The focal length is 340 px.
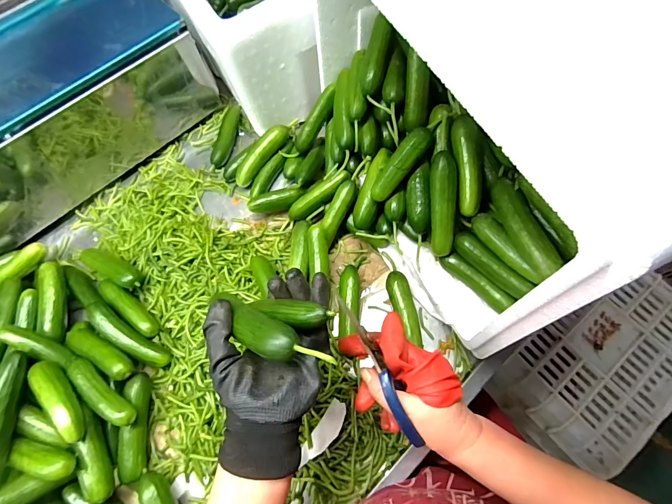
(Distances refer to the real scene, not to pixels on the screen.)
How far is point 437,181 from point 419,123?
0.275ft

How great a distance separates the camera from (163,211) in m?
0.52

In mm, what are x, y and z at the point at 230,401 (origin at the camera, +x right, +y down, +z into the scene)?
(-82, 117, 269)

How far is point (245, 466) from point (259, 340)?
3.62 inches

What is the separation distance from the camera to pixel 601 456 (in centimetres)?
59.2

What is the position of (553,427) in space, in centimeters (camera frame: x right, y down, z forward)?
(40.1, 32.4, 63.3)

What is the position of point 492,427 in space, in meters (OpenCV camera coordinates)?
(0.145, 0.162, 0.318)

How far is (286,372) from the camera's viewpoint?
0.29 m

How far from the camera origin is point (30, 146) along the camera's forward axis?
0.56 m

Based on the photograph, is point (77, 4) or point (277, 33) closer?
point (277, 33)

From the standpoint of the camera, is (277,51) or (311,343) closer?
(311,343)

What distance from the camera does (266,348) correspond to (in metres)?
0.27

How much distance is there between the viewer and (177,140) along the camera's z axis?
0.60 m

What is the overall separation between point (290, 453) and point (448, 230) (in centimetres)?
29.2

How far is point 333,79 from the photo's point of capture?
0.49m

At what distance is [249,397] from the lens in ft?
0.89

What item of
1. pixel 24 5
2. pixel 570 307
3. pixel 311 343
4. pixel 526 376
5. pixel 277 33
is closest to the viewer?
pixel 570 307

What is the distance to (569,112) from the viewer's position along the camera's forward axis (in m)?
0.29

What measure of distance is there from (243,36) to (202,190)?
0.23 m

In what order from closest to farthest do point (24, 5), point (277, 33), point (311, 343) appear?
point (311, 343)
point (277, 33)
point (24, 5)

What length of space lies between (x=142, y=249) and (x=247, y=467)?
36.1cm

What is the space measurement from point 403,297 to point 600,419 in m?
0.49

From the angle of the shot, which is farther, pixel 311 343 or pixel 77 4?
pixel 77 4
